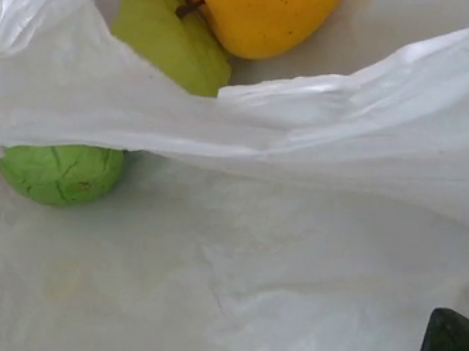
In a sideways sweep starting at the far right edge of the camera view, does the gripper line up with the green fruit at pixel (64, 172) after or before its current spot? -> after
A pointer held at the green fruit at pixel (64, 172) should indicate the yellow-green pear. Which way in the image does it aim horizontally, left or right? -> right
